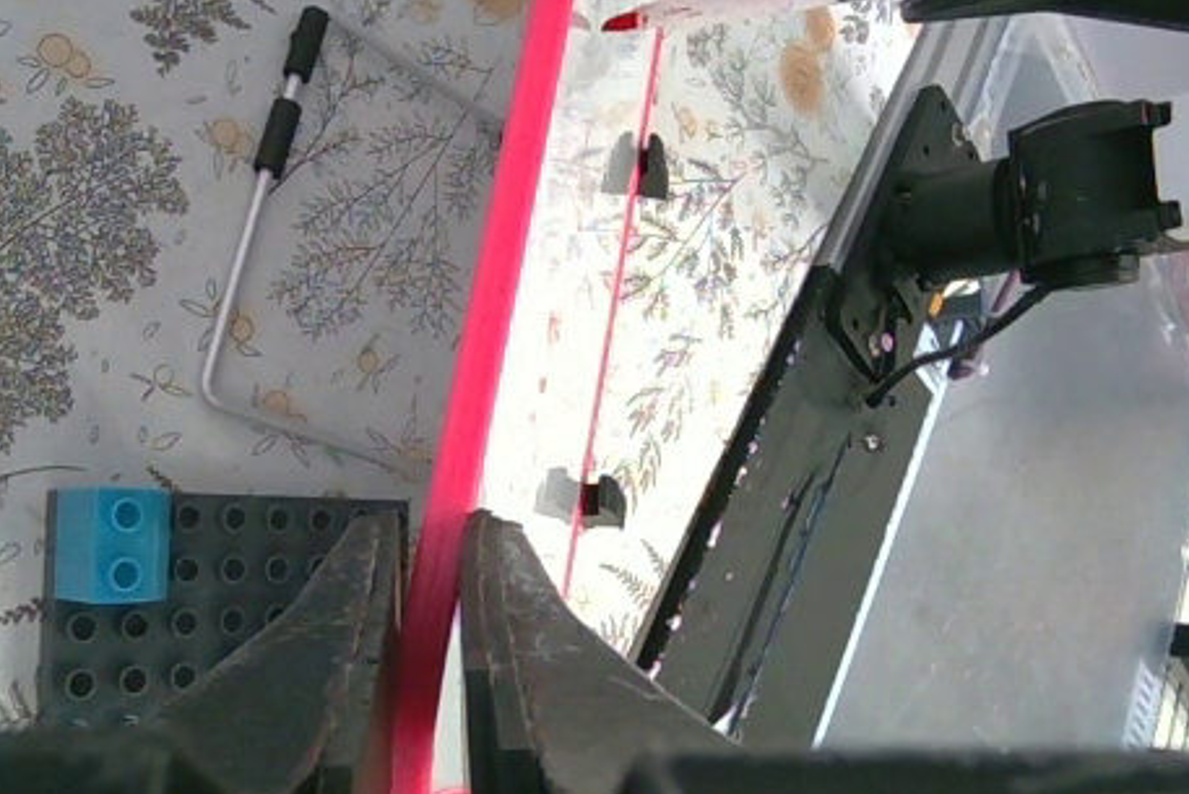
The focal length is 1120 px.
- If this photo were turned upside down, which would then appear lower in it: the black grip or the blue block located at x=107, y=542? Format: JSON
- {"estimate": "the black grip"}
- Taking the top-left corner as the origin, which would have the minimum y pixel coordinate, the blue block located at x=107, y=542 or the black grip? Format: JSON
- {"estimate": "the black grip"}
